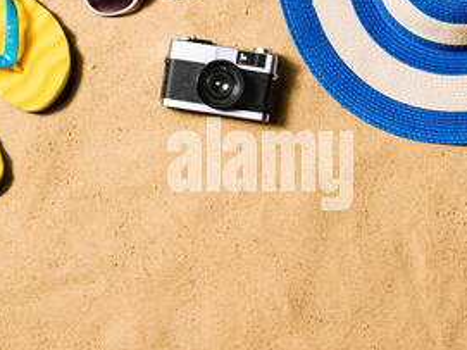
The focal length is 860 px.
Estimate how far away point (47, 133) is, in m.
0.99
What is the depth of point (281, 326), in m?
0.99
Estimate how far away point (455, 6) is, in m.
0.88
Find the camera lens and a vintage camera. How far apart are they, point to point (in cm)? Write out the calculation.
Camera lens: at (221, 85), depth ≈ 94.6 cm
Vintage camera: at (219, 80), depth ≈ 94.5 cm
Difference across the image ≈ 0.6 cm
Depth difference = 94.6 - 94.5 = 0.1 cm
Straight-line distance = √(difference across the image² + depth difference²) = √(0.6² + 0.1²) = 0.6 cm
